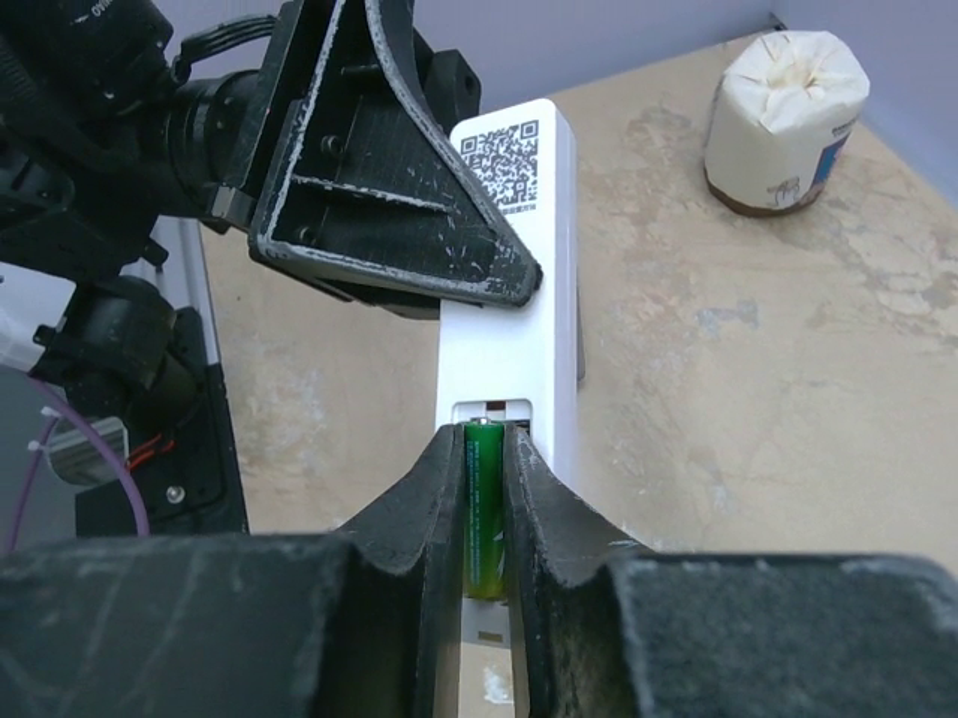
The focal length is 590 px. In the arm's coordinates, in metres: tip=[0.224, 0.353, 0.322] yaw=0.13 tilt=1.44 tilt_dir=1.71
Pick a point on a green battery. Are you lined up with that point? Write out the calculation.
Green battery: at (482, 516)
Going straight down, the gripper lands at: (516, 625)
Gap right in the image ≈ -0.001 m
Gap up in the image ≈ -0.020 m, after correcting for the viewing angle (in raw pixels, the point is above the landing spot)
Image right, in the arm's axes = (cos(yaw), sin(yaw)) = (cos(0.13), sin(0.13)) = (0.992, 0.130)
Image up, in the arm's axes = (-sin(yaw), cos(yaw)) = (-0.130, 0.992)
Move = gap right * image right + gap up * image up = -0.001 * (0.992, 0.130) + (-0.020) * (-0.130, 0.992) = (0.002, -0.020) m
Goal = tip + move = (0.224, 0.353) + (0.002, -0.020) = (0.226, 0.333) m
Distance to move = sqrt(0.002^2 + (-0.020)^2) = 0.02010 m
Lined up (within 0.02 m)? 0.02010 >= 0.02, so no
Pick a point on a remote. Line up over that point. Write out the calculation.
Remote: at (506, 353)
Going straight down, the gripper lands at: (516, 625)
Gap right in the image ≈ 0.006 m
Gap up in the image ≈ 0.021 m
Image right, in the arm's axes = (cos(yaw), sin(yaw)) = (cos(0.13), sin(0.13)) = (0.992, 0.130)
Image up, in the arm's axes = (-sin(yaw), cos(yaw)) = (-0.130, 0.992)
Move = gap right * image right + gap up * image up = 0.006 * (0.992, 0.130) + 0.021 * (-0.130, 0.992) = (0.003, 0.022) m
Goal = tip + move = (0.224, 0.353) + (0.003, 0.022) = (0.227, 0.375) m
Distance to move = sqrt(0.003^2 + 0.022^2) = 0.022 m
Lined up to begin with (within 0.02 m)? 0.022 >= 0.02, so no
